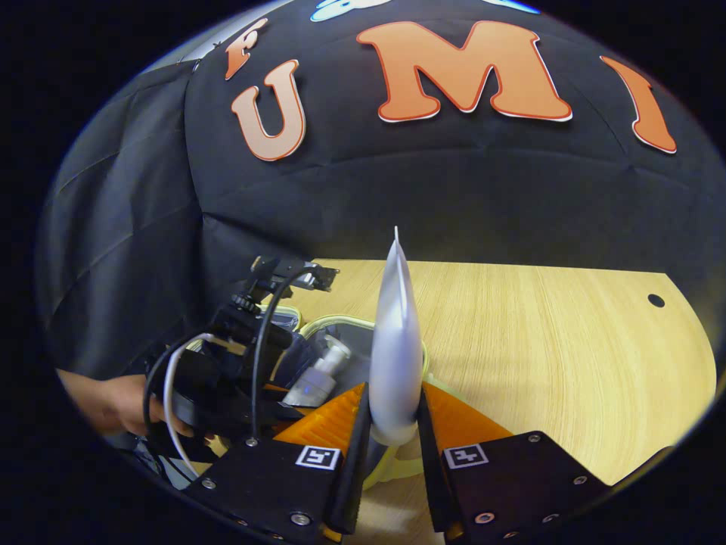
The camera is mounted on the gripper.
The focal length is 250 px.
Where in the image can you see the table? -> (545, 341)
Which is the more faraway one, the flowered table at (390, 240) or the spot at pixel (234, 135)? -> I'd need a view that shows the flowered table, and this one doesn't.
